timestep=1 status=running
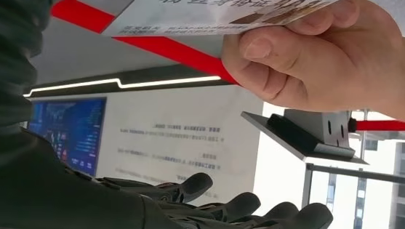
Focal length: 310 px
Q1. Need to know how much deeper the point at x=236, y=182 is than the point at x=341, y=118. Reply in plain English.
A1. The additional distance from the camera to the point at x=236, y=182, beyond the point at x=341, y=118, is 1.89 metres.

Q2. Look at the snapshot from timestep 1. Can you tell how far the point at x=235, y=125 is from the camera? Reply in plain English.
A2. From the lens, the point at x=235, y=125 is about 3.18 metres away.

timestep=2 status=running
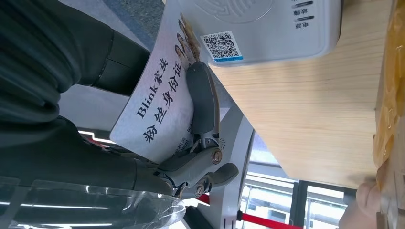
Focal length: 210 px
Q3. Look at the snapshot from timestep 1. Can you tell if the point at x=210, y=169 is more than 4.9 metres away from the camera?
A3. no

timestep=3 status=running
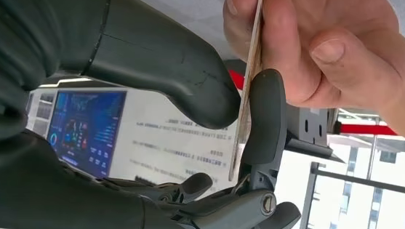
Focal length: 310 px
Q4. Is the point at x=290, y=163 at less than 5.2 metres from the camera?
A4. yes

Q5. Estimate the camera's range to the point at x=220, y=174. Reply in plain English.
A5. The point at x=220, y=174 sits 3.32 metres from the camera.

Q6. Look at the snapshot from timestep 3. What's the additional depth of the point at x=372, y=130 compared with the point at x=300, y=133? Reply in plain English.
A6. The range offset of the point at x=372, y=130 beyond the point at x=300, y=133 is 0.20 metres.

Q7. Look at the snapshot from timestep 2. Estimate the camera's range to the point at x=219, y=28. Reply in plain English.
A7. Measured from the camera, the point at x=219, y=28 is 0.11 metres away.

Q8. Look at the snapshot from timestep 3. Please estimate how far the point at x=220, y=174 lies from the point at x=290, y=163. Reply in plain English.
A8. The estimated distance from the point at x=290, y=163 to the point at x=220, y=174 is 0.77 metres.

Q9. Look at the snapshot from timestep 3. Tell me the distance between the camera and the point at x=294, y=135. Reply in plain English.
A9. The depth at the point at x=294, y=135 is 1.13 metres.

